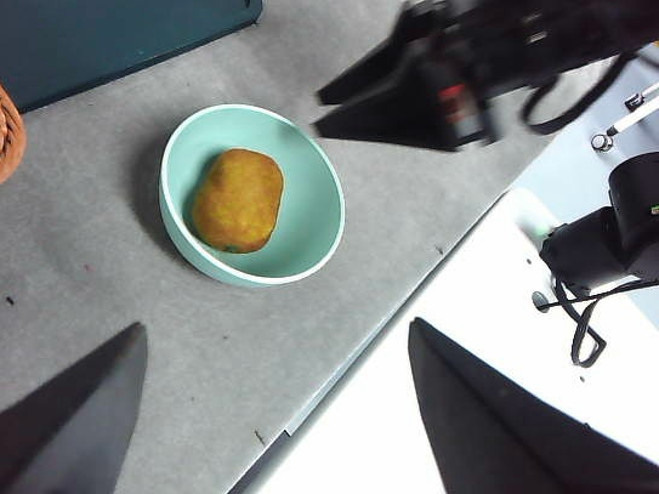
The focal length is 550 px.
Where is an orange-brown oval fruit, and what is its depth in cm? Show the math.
Pixel: (239, 193)
Edges: (225, 250), (250, 151)
Size in pixels = sqrt((250 - 225)^2 + (250 - 151)^2) = 102 px
Physical size ≈ 6.6 cm
Depth = focal length * physical size / size in pixels = 550 * 6.6 / 102 = 35.6 cm
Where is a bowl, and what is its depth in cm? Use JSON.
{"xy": [304, 239], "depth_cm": 35.8}
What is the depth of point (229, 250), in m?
0.344
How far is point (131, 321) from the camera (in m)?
0.318
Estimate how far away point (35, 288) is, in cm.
30.2
